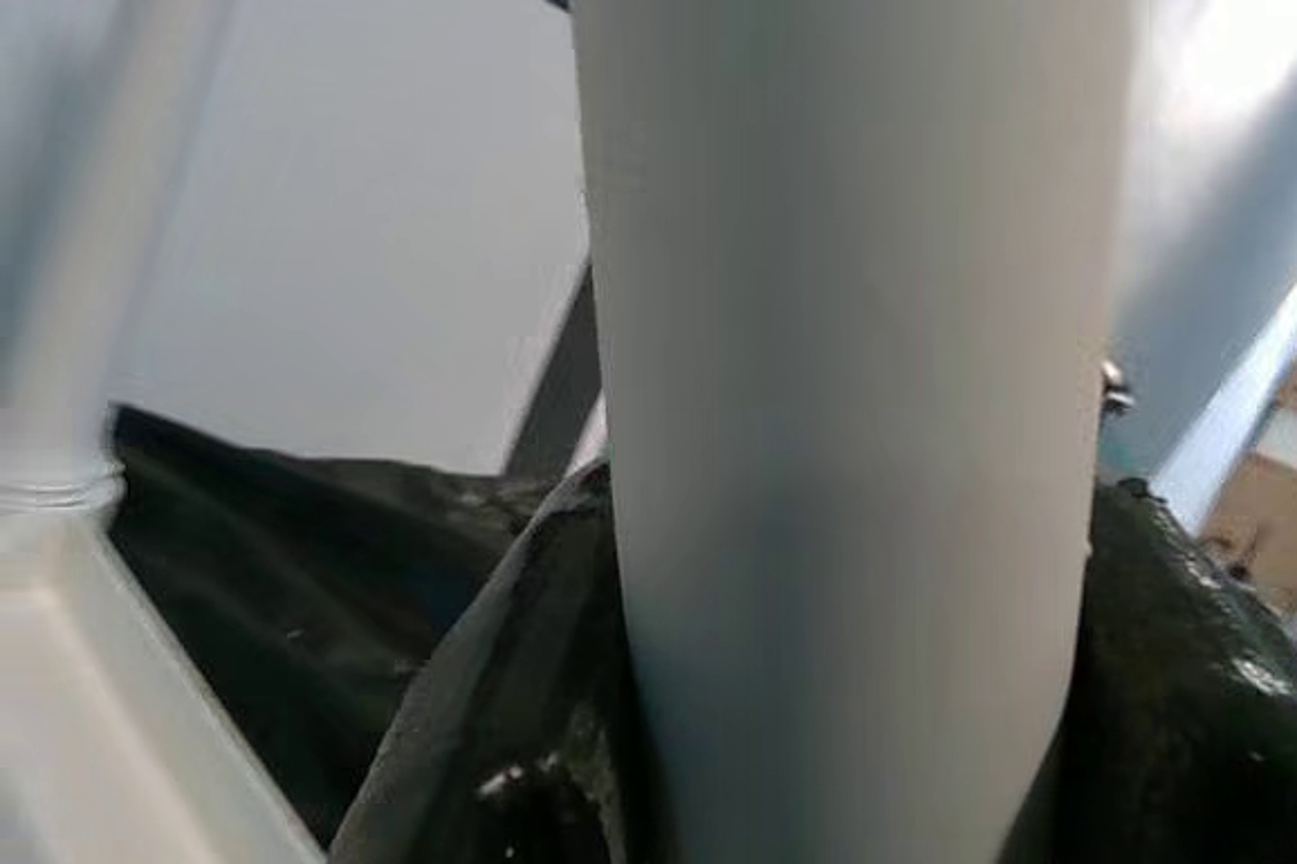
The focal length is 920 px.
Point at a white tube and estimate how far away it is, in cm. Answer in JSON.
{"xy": [856, 41], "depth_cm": 5.3}
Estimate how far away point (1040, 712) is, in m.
0.062
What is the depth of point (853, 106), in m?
0.053
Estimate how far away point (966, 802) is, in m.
0.061
